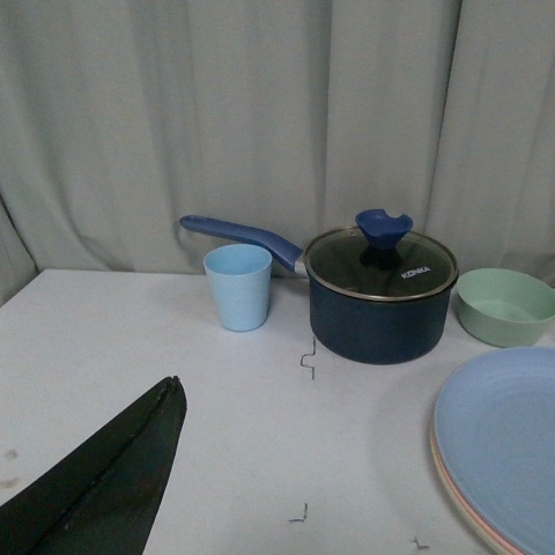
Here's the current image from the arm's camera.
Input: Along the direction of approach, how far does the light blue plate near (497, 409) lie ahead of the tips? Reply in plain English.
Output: I'd say 23.6 cm.
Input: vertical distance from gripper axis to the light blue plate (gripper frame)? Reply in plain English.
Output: About 24.7 cm down.
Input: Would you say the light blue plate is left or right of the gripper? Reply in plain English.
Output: Confirmed: right.
